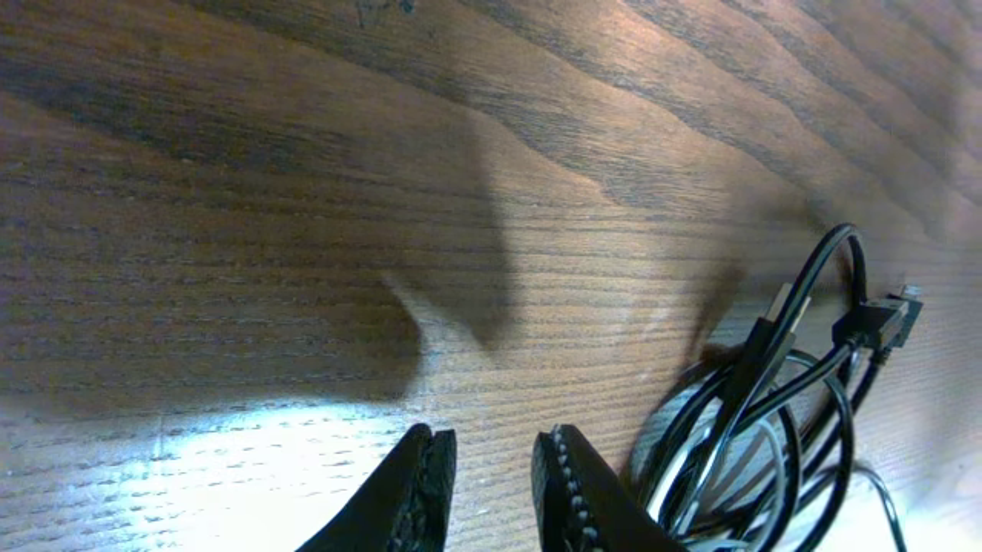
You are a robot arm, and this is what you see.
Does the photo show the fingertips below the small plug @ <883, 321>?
Yes.
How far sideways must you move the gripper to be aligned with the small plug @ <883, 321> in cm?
Right 13 centimeters.
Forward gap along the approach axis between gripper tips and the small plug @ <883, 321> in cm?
7 centimeters.
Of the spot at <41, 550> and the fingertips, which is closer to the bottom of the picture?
The spot at <41, 550>.
